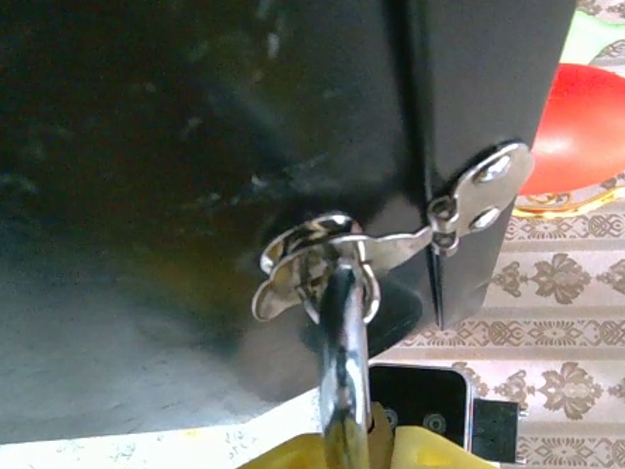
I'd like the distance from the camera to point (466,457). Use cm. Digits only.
7.7
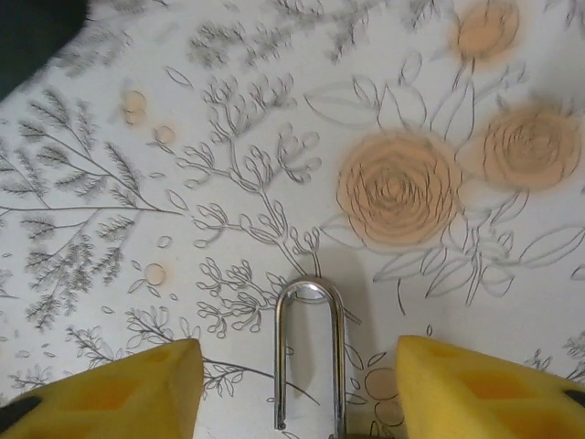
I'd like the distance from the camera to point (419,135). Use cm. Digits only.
11.6
